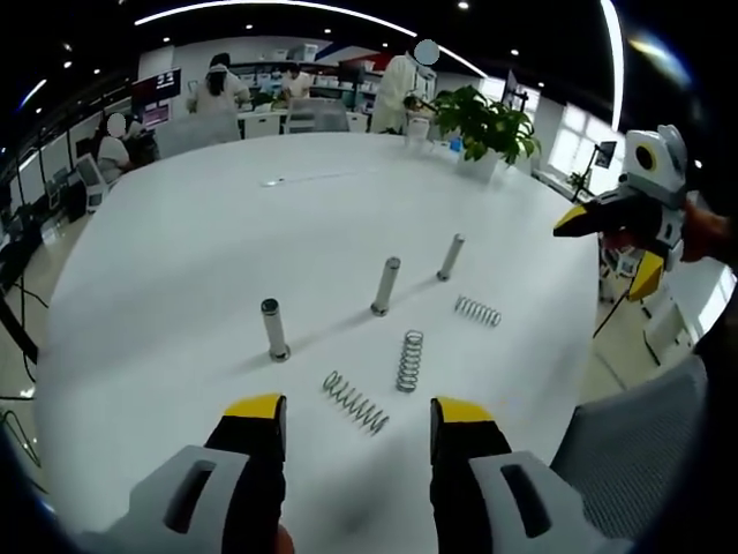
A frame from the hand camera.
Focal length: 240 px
Q: Out of the spot at pixel (215, 128) and the spot at pixel (319, 444), which one is the farther away?
A: The spot at pixel (215, 128)
Q: Out of the spot at pixel (489, 382) and the spot at pixel (489, 215), which one is the farther away?
A: The spot at pixel (489, 215)
Q: Out of the spot at pixel (346, 454) and the spot at pixel (253, 282), which one is the farther away?
A: The spot at pixel (253, 282)
Q: How far from the spot at pixel (346, 454) is the spot at pixel (489, 215)? Give it in cm.
A: 52.7 centimetres
Q: Tell me if the spot at pixel (437, 267) is beyond 71 centimetres from the camera. Write 1 for yes and 0 for no.
A: 0
